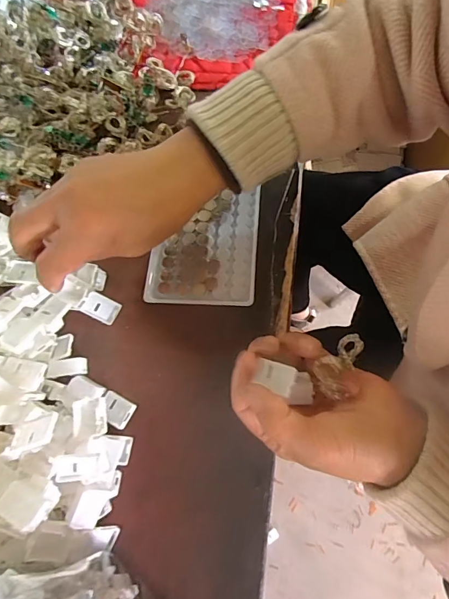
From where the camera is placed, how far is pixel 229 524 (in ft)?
1.019

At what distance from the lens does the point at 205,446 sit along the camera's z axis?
0.328 metres

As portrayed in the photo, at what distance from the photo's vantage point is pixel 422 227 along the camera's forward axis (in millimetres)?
393

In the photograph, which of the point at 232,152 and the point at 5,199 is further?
the point at 5,199

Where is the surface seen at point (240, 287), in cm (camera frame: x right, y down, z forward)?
(1.8, -1.5, 34.6)

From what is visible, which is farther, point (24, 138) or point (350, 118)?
point (24, 138)

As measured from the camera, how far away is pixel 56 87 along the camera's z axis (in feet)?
1.281

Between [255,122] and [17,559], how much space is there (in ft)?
1.016

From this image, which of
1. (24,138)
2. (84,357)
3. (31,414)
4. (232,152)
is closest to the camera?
(232,152)

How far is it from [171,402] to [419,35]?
1.070ft

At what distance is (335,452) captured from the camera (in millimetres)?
238

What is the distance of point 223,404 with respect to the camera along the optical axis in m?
0.337

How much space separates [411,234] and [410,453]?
24.0cm

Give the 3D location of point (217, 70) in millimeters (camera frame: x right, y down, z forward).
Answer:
(-6, -255, 397)

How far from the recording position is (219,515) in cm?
31.3

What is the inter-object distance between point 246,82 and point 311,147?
6.6 cm

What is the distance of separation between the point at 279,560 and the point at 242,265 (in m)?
0.862

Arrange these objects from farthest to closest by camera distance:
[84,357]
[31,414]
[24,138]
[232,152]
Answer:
1. [24,138]
2. [84,357]
3. [31,414]
4. [232,152]

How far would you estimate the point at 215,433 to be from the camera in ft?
1.085

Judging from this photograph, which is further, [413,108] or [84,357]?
[84,357]

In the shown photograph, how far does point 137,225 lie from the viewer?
0.262 meters

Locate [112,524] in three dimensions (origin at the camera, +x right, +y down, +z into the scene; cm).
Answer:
(-7.3, 15.3, 32.2)

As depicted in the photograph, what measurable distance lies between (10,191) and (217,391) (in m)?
0.261
